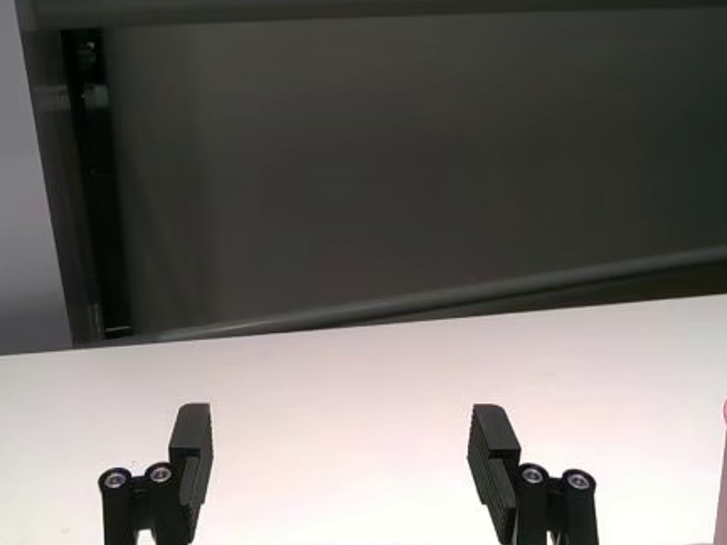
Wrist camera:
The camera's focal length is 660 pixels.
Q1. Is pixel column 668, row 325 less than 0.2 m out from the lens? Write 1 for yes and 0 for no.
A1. 0

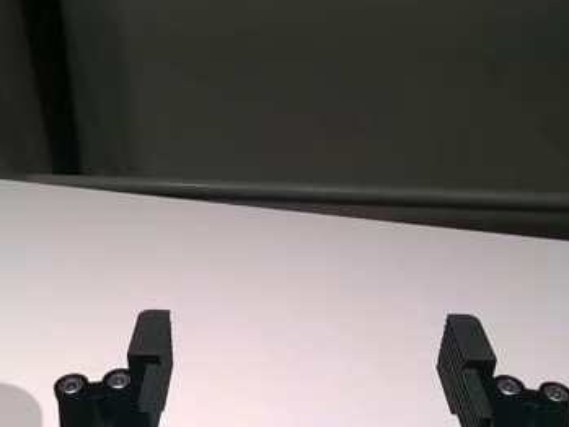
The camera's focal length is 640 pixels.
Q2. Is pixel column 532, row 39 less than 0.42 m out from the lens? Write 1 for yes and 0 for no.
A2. 0

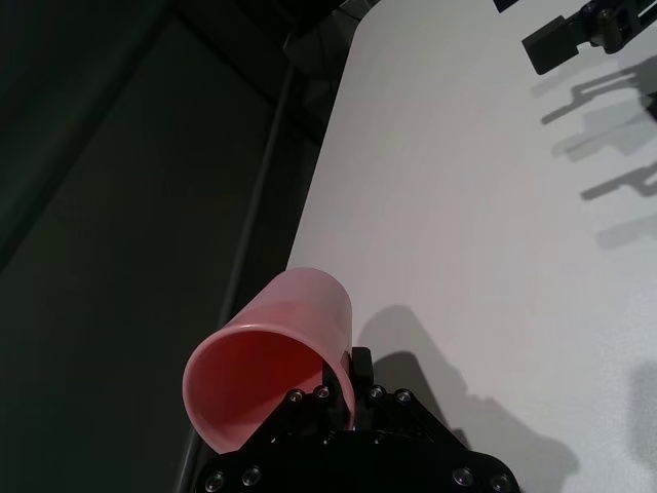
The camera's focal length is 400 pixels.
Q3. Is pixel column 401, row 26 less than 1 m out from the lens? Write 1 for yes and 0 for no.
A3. 1

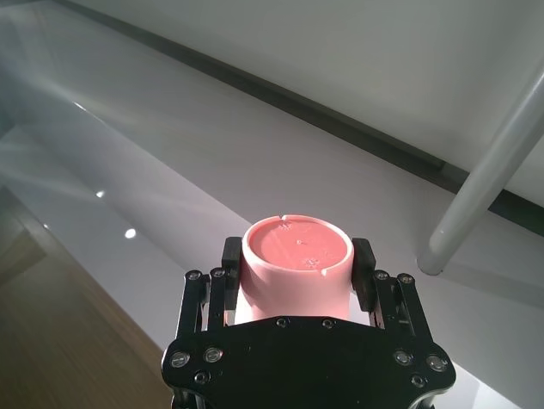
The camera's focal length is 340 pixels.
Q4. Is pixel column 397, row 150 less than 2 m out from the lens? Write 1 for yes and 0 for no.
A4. 1

